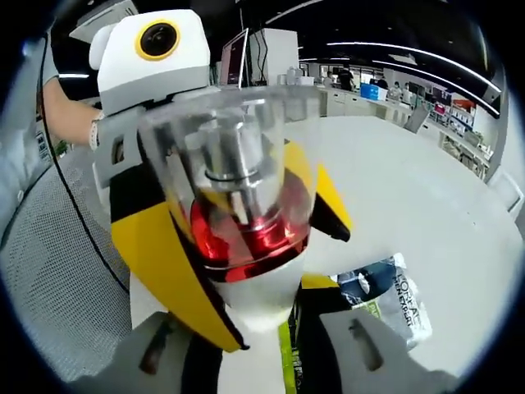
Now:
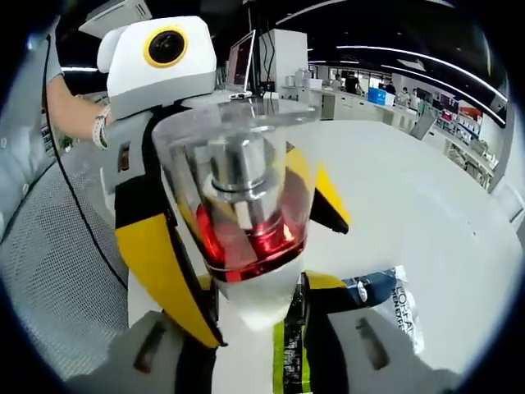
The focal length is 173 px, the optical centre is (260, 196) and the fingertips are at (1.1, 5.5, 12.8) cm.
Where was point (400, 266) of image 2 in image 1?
[398, 253]
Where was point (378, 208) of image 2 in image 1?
[376, 201]
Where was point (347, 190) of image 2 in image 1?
[346, 185]
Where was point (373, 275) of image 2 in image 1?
[373, 265]
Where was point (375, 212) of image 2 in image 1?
[373, 205]
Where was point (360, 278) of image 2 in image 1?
[360, 270]
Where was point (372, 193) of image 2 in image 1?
[371, 187]
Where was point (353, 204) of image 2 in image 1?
[353, 203]
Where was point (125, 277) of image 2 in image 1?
[126, 280]
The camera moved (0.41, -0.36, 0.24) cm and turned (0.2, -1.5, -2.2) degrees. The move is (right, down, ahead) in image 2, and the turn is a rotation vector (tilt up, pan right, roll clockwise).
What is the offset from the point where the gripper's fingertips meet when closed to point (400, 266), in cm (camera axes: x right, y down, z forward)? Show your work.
Same point in image 1: (398, 253)
Lens distortion: too large to triangulate
Depth ≈ 14.7 cm
Right of the camera ≈ 17.2 cm
Down from the camera ≈ 8.5 cm
Offset = (right, down, depth) - fingertips = (17.2, 8.5, 14.7) - (1.1, 5.5, 12.8) = (16.1, 3.0, 1.9) cm
If I closed now, would that point be between the fingertips? no
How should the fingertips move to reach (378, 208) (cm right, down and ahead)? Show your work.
Same point in image 1: (376, 201)
Lens distortion: too large to triangulate
Depth ≈ 23.6 cm
Right of the camera ≈ 19.3 cm
Down from the camera ≈ 1.8 cm
Offset = (right, down, depth) - fingertips = (19.3, 1.8, 23.6) - (1.1, 5.5, 12.8) = (18.2, -3.7, 10.8) cm
If I closed now, would that point be between the fingertips? no
